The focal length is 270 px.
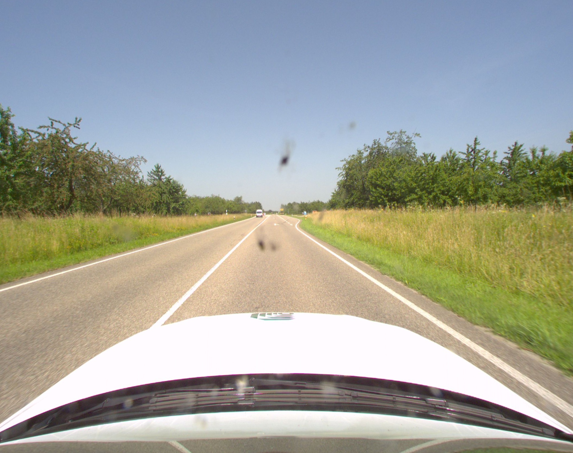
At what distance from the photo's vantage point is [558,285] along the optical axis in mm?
4979

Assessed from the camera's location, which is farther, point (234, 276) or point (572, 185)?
point (572, 185)

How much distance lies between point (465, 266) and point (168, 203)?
139 feet

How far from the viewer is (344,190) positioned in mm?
43894

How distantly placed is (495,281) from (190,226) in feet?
83.0

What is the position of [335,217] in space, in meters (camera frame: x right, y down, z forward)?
(4.65, -0.91, 26.15)

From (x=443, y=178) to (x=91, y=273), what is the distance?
27421 mm

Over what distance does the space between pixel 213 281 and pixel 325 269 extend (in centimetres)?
295

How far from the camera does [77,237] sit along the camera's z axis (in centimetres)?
1129

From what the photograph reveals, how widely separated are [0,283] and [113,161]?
31693 millimetres

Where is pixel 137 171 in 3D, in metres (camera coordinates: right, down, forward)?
(-18.41, -6.61, 30.93)

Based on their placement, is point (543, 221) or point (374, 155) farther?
point (374, 155)

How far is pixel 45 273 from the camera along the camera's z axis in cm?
671

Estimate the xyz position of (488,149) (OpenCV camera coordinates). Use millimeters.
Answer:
(25705, -9851, 35588)

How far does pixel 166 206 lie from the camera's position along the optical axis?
41501 millimetres

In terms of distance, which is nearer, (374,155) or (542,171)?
(542,171)

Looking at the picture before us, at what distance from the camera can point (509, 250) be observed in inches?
275

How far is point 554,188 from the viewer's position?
15759mm

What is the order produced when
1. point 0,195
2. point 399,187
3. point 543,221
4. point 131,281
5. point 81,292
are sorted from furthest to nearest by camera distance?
1. point 399,187
2. point 0,195
3. point 543,221
4. point 131,281
5. point 81,292

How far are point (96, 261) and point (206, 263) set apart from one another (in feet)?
12.4

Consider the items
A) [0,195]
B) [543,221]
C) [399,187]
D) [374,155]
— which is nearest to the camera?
[543,221]

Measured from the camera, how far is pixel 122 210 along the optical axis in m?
37.1

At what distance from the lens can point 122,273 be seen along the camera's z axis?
6682 millimetres
